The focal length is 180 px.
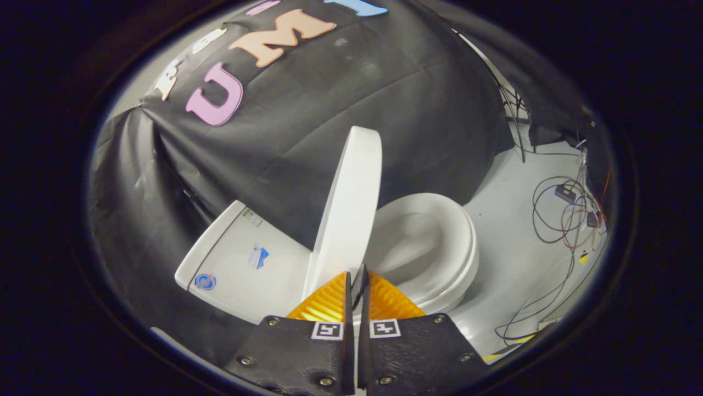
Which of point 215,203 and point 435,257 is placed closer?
point 435,257

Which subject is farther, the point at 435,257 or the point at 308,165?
the point at 308,165

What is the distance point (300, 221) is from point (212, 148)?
1.944 ft

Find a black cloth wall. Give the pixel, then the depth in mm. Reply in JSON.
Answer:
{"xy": [340, 99], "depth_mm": 513}

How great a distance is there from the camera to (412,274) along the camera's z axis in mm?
282

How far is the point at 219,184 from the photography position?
628 millimetres

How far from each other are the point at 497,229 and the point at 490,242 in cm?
7.3

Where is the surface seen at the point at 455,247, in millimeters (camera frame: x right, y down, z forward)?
(158, 77, 249)

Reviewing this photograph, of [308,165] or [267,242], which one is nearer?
[267,242]

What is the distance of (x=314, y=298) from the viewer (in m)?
0.10

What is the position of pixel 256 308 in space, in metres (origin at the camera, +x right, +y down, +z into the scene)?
(-0.210, 0.247, 0.273)

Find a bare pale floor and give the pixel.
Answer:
(511,230)

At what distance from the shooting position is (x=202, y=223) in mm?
538

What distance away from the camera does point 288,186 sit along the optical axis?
69.9 centimetres

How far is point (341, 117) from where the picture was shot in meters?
0.55

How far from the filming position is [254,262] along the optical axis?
357 millimetres

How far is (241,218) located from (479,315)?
776 millimetres

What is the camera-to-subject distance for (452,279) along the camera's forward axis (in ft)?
0.73

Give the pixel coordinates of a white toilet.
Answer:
(385, 241)

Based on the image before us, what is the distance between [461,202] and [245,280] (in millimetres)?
875
